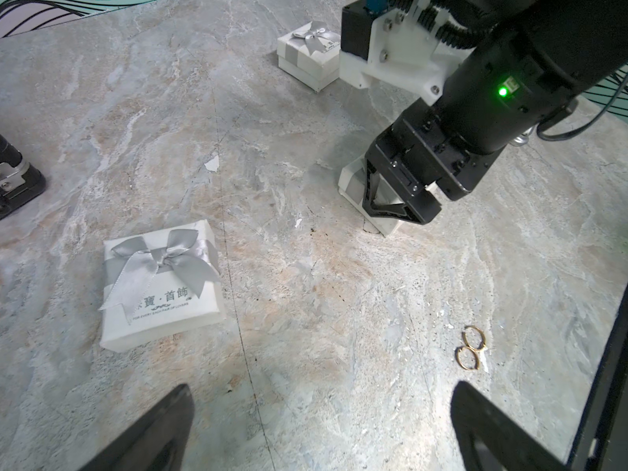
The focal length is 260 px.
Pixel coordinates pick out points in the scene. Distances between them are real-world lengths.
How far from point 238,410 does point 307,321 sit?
0.078 meters

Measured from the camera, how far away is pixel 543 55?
0.398 ft

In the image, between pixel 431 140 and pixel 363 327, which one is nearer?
pixel 431 140

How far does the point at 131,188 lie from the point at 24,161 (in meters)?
0.074

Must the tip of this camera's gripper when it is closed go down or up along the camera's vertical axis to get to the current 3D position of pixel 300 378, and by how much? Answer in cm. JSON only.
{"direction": "down", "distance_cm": 5.3}

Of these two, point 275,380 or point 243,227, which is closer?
point 275,380

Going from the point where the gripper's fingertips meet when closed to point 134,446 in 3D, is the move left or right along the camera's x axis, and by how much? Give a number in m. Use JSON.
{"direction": "left", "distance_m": 0.048}

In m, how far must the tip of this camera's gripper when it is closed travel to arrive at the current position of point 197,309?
0.122

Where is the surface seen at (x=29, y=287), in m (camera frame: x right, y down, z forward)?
(-0.227, 0.039, 0.218)

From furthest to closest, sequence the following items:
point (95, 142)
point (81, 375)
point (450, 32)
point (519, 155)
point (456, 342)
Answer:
point (519, 155), point (95, 142), point (456, 342), point (81, 375), point (450, 32)

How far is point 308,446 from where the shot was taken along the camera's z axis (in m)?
0.187

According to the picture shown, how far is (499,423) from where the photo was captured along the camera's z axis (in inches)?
2.74

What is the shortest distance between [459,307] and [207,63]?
0.420 metres

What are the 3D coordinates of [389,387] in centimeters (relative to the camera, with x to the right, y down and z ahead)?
(6.1, 11.5, 20.9)

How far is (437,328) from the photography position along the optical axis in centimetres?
23.4

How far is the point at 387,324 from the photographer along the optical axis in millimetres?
232

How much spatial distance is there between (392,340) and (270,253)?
0.431 feet

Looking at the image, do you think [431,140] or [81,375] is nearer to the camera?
[431,140]

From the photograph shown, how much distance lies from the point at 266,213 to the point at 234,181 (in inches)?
1.97

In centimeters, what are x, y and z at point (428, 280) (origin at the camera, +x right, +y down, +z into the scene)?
(11.3, 4.1, 25.5)

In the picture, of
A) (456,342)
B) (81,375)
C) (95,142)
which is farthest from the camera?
(95,142)

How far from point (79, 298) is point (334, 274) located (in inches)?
8.25

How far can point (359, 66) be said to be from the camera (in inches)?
7.93

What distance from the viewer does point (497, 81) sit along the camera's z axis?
140 millimetres

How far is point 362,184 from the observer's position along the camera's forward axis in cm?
26.0

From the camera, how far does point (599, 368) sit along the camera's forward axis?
0.763 feet

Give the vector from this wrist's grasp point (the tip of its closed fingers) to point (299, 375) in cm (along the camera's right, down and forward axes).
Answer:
(-1.4, 5.1, 11.3)
